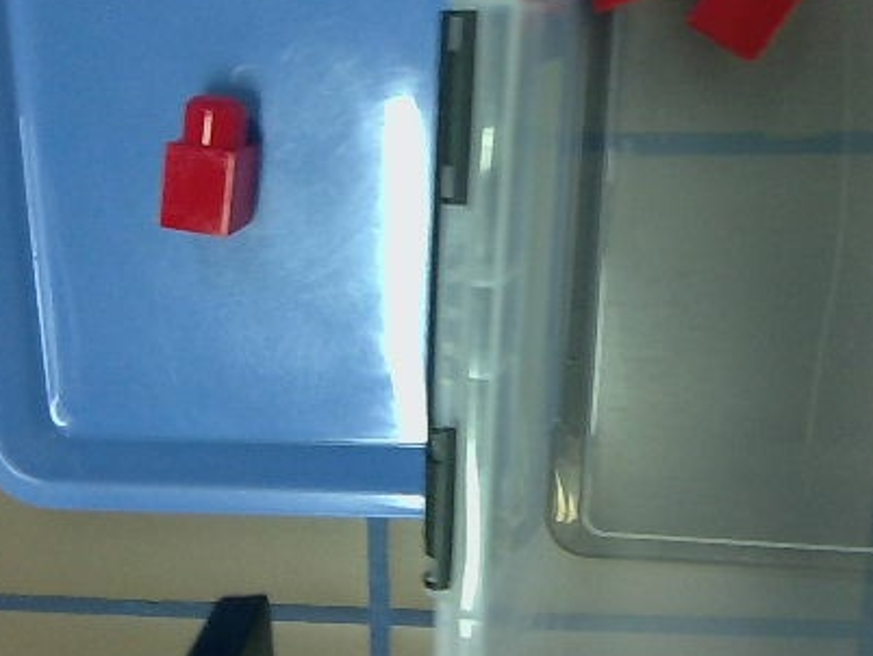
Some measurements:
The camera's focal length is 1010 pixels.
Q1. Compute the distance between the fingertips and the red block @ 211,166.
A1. Looks like 0.312m.

